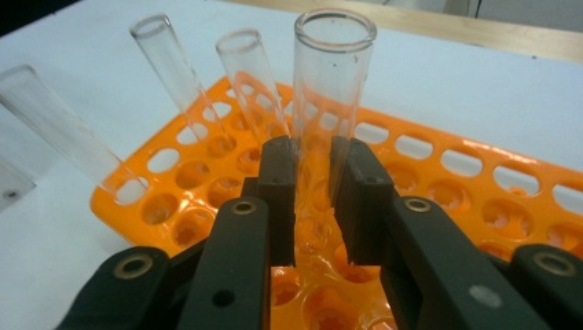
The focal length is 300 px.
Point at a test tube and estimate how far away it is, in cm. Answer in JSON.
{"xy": [239, 44], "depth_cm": 9.5}
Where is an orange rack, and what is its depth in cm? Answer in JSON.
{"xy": [509, 195], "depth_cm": 12.6}
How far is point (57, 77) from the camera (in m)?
0.321
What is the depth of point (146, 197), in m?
0.145
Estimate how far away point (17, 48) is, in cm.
37.4
